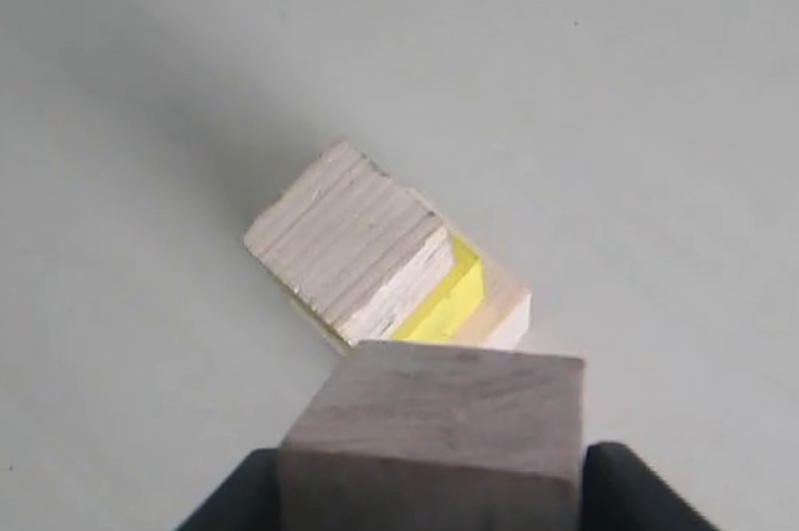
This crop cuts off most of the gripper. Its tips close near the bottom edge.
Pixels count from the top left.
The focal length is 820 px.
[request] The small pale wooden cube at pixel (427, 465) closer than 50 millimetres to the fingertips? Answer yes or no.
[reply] Yes
